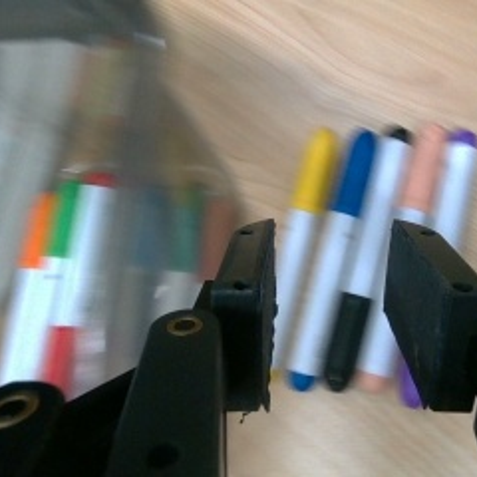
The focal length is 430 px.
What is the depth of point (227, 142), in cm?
25.7
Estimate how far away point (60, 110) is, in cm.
28.8
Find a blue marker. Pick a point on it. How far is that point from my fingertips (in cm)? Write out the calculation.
Where the fingertips would meet: at (323, 263), depth ≈ 11.2 cm
Blue marker: at (340, 221), depth ≈ 21.7 cm
Forward = object depth - fingertip depth = 21.7 - 11.2 = 10.5 cm
Right of the fingertips ≈ 1.7 cm
Down from the fingertips ≈ -1.5 cm
Distance = √(forward² + right² + down²) = √(10.5² + 1.7² + (-1.5)²) = 10.7 cm
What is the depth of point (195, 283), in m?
0.22
